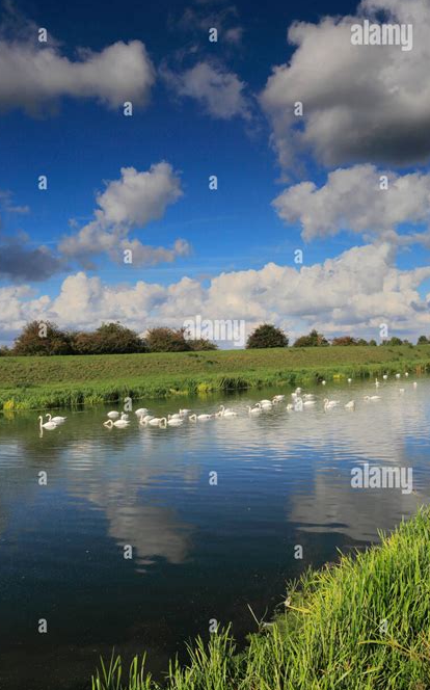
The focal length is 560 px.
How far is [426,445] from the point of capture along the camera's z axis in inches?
773

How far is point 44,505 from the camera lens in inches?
539

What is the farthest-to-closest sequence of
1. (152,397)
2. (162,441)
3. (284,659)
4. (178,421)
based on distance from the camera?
1. (152,397)
2. (178,421)
3. (162,441)
4. (284,659)

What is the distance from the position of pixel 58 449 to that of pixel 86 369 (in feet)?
148

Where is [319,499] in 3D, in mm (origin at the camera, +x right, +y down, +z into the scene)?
(2483, 3678, 13157)

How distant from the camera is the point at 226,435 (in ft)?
77.5

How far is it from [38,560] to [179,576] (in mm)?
2818

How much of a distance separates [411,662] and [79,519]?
28.8ft

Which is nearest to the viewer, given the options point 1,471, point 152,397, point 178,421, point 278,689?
point 278,689

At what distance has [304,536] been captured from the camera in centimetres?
1058

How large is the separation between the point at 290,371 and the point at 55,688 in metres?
60.9

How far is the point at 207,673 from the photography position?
17.0ft

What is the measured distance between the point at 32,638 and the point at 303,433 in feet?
56.9

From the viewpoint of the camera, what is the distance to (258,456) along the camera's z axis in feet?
61.8

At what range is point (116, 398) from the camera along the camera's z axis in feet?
141

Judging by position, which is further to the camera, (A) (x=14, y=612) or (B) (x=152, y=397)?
(B) (x=152, y=397)

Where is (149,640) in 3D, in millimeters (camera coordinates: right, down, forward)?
(-828, 3714, 6899)

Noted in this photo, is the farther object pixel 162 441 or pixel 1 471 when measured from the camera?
pixel 162 441

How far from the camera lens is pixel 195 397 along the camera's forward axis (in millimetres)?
43818

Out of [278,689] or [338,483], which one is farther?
[338,483]

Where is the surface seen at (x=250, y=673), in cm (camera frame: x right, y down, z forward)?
(34, 314, 524)

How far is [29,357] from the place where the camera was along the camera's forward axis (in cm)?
6750

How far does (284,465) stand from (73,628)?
34.9ft
